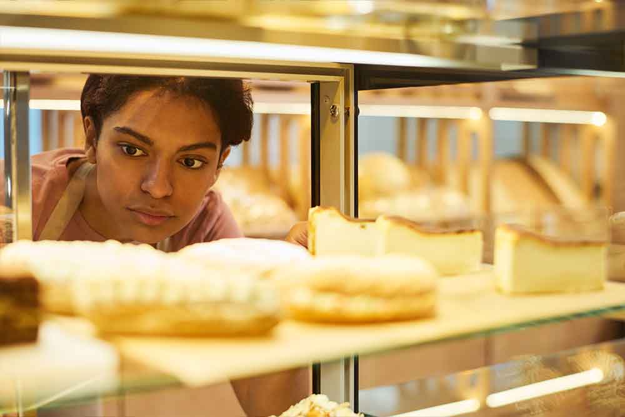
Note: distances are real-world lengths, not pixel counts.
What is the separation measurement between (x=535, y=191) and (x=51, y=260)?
2.44 meters

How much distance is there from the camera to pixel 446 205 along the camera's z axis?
2953mm

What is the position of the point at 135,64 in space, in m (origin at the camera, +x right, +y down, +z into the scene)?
(-0.22, -0.18, 0.96)

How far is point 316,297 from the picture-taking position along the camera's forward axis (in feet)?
2.45

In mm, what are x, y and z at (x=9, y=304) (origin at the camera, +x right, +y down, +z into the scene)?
(-259, 82, 657)

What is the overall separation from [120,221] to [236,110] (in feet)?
0.78

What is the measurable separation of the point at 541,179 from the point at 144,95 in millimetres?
2169

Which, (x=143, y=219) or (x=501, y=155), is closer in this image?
(x=143, y=219)

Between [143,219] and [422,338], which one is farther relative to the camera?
[143,219]

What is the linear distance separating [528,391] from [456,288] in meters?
0.43

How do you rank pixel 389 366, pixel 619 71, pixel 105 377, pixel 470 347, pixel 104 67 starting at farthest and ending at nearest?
pixel 470 347, pixel 389 366, pixel 619 71, pixel 104 67, pixel 105 377

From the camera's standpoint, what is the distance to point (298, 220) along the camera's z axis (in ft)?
4.99

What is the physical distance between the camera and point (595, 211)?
3.65 feet

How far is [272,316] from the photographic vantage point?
0.68 meters

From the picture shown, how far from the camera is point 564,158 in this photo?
2.78 m

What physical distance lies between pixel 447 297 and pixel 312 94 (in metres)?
0.46

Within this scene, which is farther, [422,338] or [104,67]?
[104,67]

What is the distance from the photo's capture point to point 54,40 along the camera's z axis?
0.81 metres

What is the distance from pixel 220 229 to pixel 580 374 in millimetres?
648

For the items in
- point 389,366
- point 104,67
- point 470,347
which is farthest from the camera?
point 470,347

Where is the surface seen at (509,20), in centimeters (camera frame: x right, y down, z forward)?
(25, -24, 98)

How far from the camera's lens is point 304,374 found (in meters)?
1.21

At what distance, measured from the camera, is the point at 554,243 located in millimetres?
919
